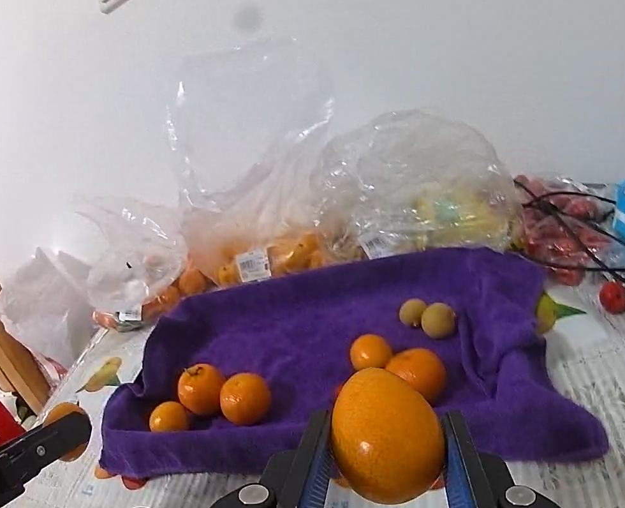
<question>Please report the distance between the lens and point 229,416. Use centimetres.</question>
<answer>The depth is 27.4 cm.</answer>
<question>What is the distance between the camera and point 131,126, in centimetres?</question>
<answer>57.4 cm.</answer>
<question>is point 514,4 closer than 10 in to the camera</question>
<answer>nope</answer>
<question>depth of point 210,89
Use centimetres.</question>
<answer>About 37.1 cm from the camera.</answer>
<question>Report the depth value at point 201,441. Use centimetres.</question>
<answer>Somewhere near 24.2 cm.</answer>
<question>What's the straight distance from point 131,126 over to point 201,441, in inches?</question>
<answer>~20.6 in</answer>
